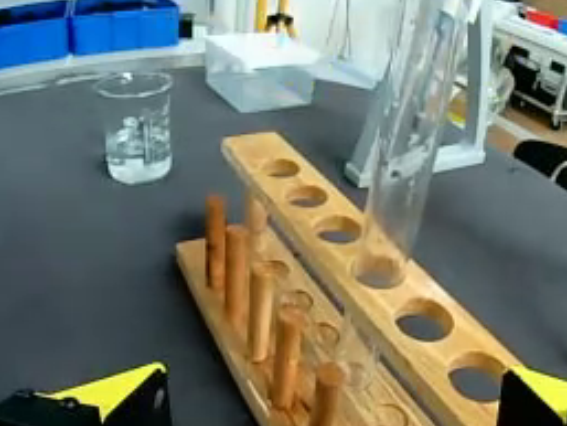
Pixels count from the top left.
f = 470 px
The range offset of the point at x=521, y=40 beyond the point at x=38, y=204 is 131 cm.
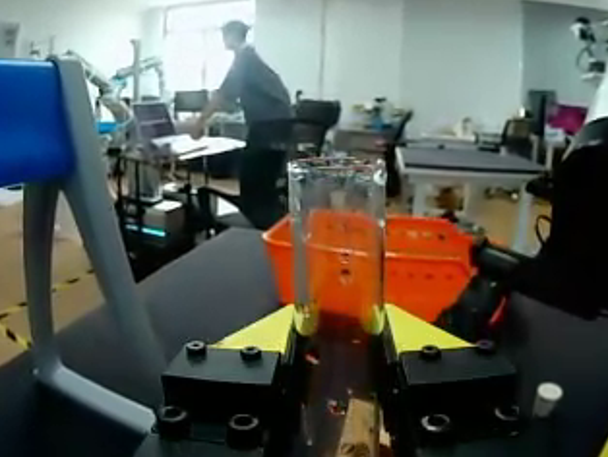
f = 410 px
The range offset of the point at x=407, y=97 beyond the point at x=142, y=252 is 242 cm.
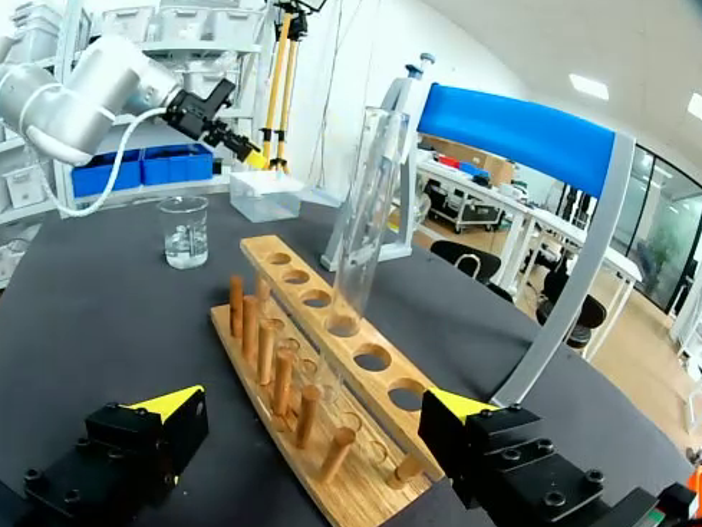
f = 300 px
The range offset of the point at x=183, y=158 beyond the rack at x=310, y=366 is 116 cm.
